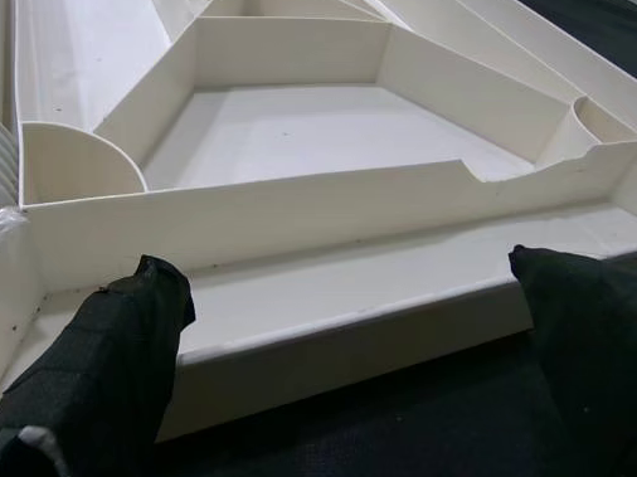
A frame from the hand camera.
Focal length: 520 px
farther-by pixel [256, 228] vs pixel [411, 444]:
3cm
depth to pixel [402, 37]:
26cm
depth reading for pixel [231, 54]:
23cm
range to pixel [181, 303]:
10cm
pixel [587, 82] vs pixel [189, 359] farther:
pixel [587, 82]
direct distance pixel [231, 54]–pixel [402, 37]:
9cm
